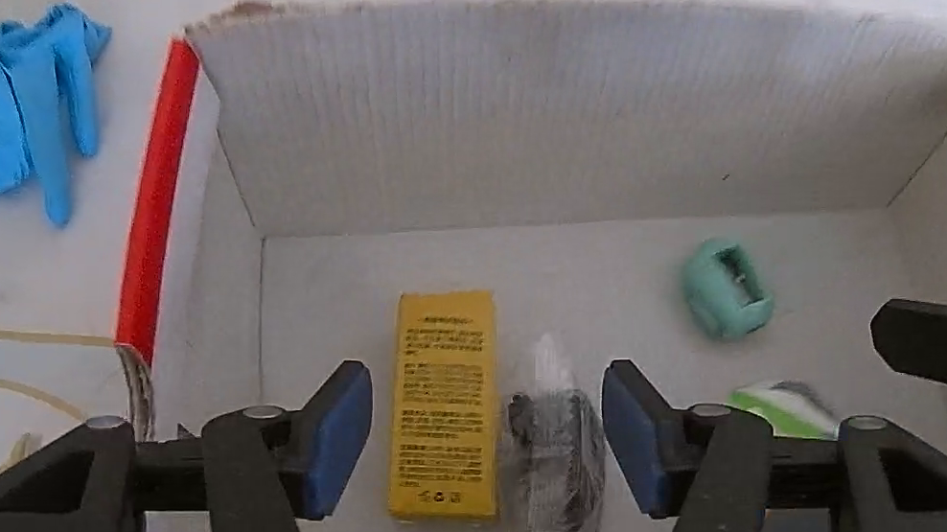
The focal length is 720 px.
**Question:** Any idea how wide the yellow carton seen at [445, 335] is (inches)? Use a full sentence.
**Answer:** The yellow carton seen at [445, 335] measures 1.2 inches across.

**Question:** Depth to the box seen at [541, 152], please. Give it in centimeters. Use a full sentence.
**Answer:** The camera is separated from the box seen at [541, 152] by 24.3 centimeters.

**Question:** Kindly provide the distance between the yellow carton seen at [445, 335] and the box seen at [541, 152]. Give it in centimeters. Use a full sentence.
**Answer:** The distance from the yellow carton seen at [445, 335] to the box seen at [541, 152] is 7.0 centimeters.

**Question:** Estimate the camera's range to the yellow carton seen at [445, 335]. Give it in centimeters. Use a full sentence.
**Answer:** From the viewpoint of this photo, the yellow carton seen at [445, 335] is 21.9 centimeters away.

